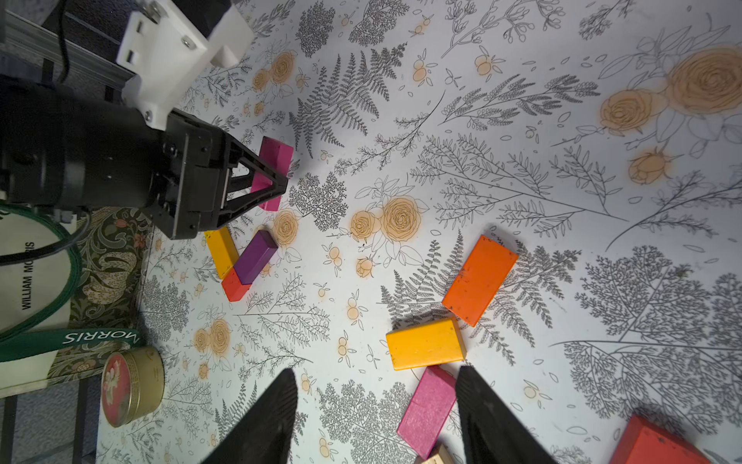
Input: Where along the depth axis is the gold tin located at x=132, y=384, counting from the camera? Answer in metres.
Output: 0.367 metres.
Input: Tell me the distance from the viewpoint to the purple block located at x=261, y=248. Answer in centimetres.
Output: 30.6 centimetres.
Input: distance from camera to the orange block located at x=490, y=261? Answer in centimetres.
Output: 19.4 centimetres.
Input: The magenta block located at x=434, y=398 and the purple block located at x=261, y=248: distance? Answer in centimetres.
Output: 23.1 centimetres.
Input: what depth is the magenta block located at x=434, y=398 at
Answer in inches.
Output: 8.0 inches.
